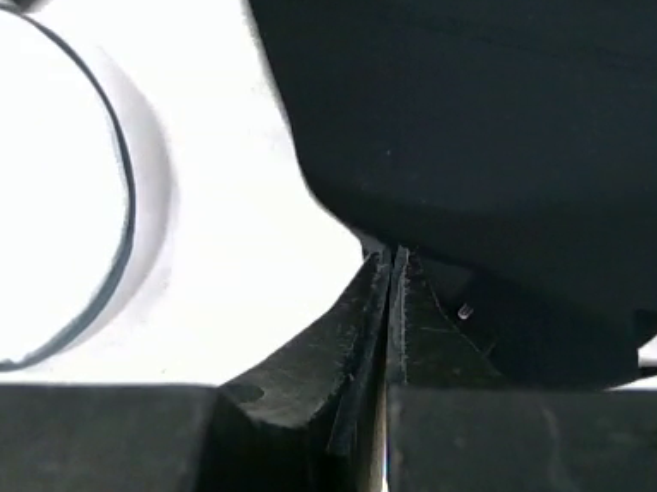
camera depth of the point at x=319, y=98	9.3 in
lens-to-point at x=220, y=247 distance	11.0 in
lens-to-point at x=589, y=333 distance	7.9 in
